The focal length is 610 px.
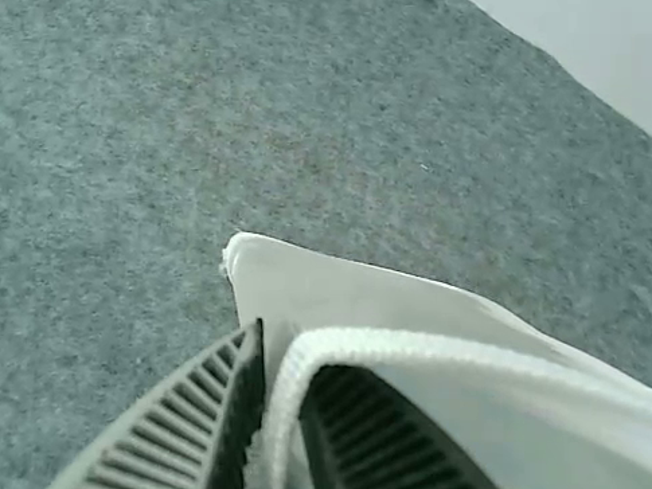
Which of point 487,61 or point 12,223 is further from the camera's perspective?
point 487,61

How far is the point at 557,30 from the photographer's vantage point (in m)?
0.425

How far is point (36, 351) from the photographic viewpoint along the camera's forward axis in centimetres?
25.7

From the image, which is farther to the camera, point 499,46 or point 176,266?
point 499,46

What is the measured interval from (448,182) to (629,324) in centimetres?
13.3

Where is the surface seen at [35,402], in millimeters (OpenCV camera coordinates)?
(-120, 65, 249)

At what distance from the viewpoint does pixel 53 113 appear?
12.17 inches

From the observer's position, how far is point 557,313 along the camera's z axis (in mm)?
338

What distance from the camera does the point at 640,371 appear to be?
336mm

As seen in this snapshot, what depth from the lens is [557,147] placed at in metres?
0.397

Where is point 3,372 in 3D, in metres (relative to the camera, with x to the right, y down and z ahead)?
(-0.134, 0.053, 0.251)

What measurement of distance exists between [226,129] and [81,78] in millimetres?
78

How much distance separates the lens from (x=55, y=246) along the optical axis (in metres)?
0.279

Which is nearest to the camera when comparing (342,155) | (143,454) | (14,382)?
(143,454)

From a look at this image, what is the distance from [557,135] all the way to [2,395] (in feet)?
1.148

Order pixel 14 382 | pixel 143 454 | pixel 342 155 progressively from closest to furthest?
pixel 143 454 < pixel 14 382 < pixel 342 155

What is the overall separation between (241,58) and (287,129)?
0.053m

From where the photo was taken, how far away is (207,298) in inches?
11.24

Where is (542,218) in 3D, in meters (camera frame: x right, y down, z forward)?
(0.130, -0.016, 0.366)

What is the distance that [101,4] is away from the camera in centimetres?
34.7

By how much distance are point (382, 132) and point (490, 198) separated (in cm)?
7.5

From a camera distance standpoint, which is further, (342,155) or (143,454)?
(342,155)

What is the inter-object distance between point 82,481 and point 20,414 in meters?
0.185
